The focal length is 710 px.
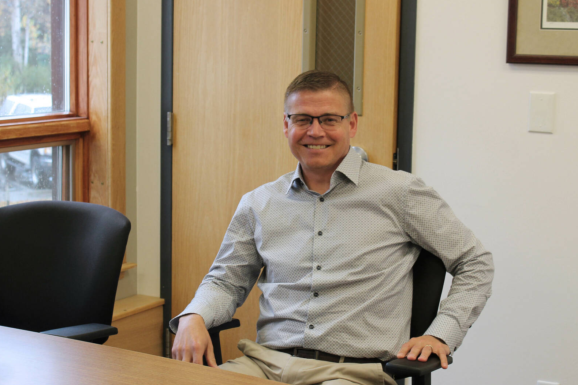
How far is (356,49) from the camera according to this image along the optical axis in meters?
2.54

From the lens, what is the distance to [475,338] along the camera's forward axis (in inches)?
98.2

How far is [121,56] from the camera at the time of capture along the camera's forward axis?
2.78m

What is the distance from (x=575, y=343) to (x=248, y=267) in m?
1.20

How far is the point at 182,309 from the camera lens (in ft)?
9.57

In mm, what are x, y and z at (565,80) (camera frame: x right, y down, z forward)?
(903, -366, 2319)

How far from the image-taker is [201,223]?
9.43 feet

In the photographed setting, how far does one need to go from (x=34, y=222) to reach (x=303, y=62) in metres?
1.15

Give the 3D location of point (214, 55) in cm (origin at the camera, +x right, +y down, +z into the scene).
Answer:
(-29, -54, 278)

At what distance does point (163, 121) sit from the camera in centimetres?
290

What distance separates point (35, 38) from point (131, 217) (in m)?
0.80

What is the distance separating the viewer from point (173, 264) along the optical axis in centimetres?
295

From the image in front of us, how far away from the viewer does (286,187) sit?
192 cm

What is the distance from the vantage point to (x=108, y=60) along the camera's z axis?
272cm

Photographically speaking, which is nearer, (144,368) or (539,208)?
(144,368)

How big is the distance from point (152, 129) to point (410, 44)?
1.11 m

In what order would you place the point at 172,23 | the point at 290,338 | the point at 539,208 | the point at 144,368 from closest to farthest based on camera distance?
1. the point at 144,368
2. the point at 290,338
3. the point at 539,208
4. the point at 172,23

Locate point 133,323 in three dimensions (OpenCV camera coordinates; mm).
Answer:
(-628, 527, 2841)

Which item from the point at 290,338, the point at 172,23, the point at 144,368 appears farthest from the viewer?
the point at 172,23

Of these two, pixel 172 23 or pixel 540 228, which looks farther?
pixel 172 23

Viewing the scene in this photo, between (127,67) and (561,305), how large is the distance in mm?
1847

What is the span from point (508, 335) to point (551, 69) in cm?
91

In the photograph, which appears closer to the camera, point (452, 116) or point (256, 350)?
point (256, 350)
